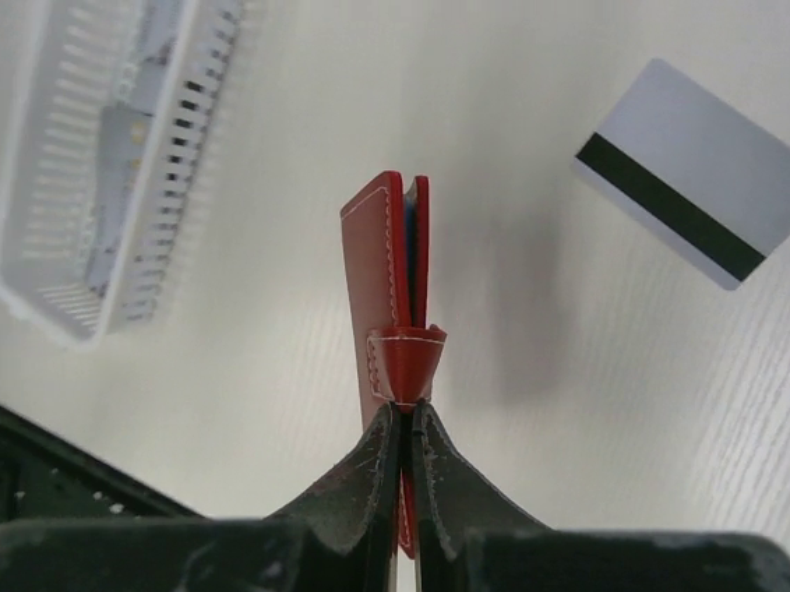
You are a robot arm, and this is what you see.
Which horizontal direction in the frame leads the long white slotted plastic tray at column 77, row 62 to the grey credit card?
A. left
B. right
B
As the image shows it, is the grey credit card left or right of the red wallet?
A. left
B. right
B
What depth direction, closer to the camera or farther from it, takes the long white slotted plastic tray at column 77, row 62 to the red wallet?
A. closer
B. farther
A
